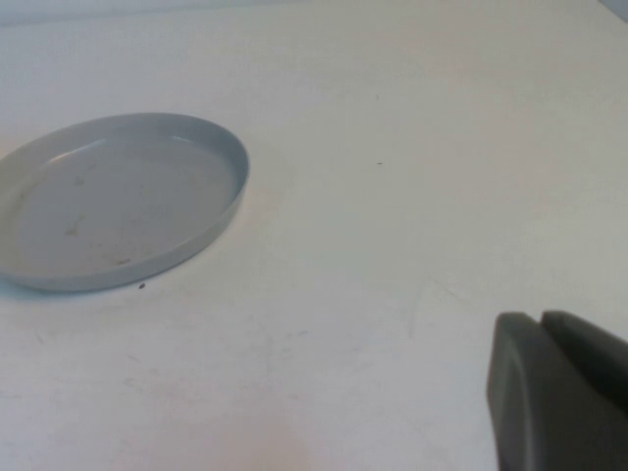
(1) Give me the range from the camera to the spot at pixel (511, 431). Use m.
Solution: Estimated at 0.076 metres.
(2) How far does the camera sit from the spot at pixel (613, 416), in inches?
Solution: About 3.1 inches from the camera.
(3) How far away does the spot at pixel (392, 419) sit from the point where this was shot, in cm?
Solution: 27.3 centimetres or so.
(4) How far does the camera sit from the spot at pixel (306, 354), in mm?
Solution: 302 millimetres.
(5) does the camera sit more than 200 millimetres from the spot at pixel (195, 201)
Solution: Yes.
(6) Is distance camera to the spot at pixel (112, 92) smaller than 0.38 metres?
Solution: No.
